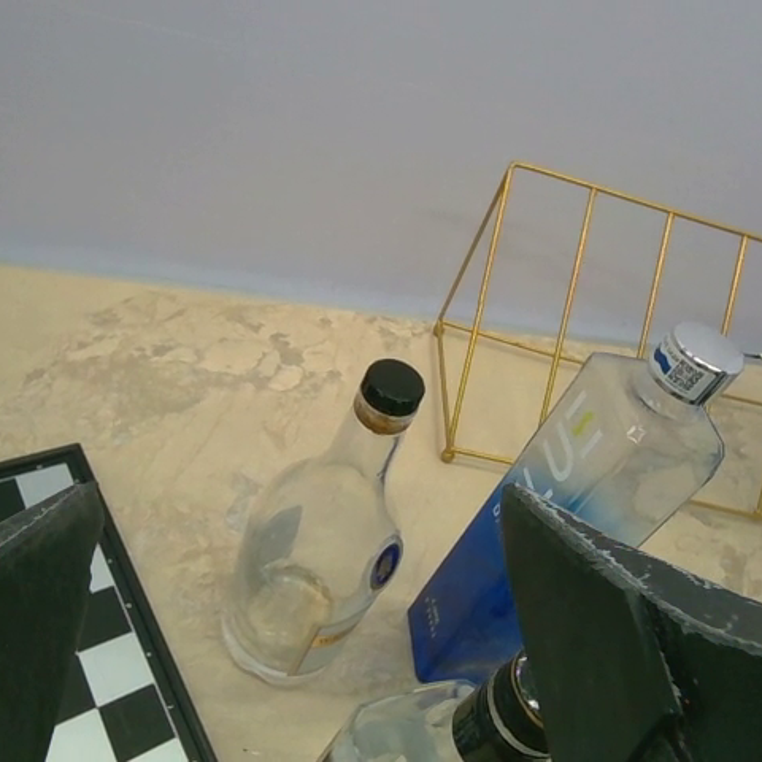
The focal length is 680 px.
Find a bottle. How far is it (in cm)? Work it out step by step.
Location: (318, 559)
Opposite edges: (273, 479), (396, 567)
Size in the image = √((396 − 273)² + (567 − 479)²) = 151 px
Physical size ≈ 8.4 cm
Distance = focal length × physical size / size in the image = 680 × 8.4 / 151 = 37.8 cm
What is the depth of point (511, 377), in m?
0.756
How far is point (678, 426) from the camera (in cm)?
30.4
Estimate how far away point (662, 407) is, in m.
0.305
